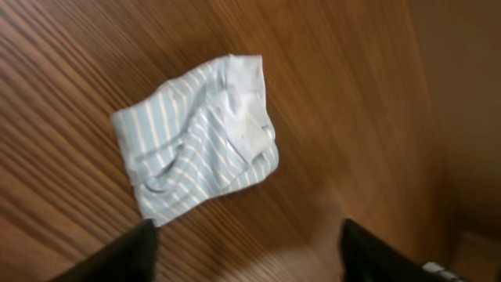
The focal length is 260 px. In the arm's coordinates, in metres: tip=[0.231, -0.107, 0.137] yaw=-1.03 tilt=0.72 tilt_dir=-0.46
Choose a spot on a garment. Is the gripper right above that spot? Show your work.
Garment: pixel (196, 134)
Where the gripper would land: (155, 174)
Gap right in the image ≈ 0.032 m
Gap up in the image ≈ 0.030 m
Image right, in the arm's axes = (cos(yaw), sin(yaw)) = (cos(-1.03), sin(-1.03)) = (0.515, -0.857)
Image up, in the arm's axes = (-sin(yaw), cos(yaw)) = (0.857, 0.515)
Move = gap right × image right + gap up × image up = 0.032 × (0.515, -0.857) + 0.030 × (0.857, 0.515) = (0.042, -0.012) m
New position = tip + move = (0.231, -0.107) + (0.042, -0.012) = (0.273, -0.119) m
Distance to move = √(0.042² + (-0.012)²) = 0.044 m
Lined up (within 0.02 m)? 0.044 ≥ 0.02, so no
